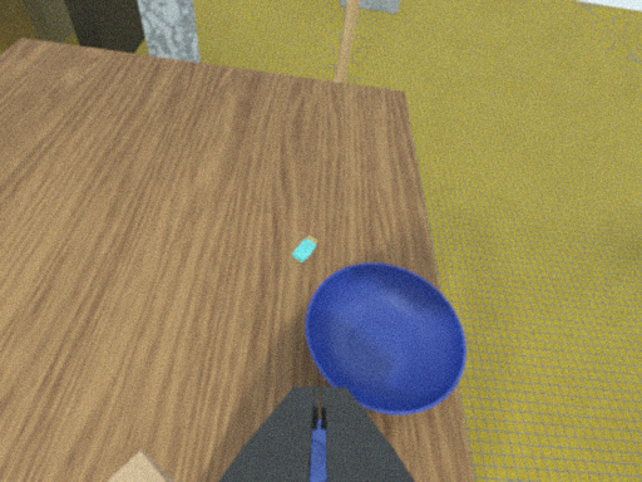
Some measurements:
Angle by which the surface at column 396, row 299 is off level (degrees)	41°
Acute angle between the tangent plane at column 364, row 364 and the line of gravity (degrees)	90°
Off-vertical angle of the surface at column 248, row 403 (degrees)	90°
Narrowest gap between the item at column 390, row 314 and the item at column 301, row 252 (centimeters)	6.7 cm
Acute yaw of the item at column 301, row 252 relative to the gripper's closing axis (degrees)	60°
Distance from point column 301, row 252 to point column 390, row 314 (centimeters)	13.8 cm
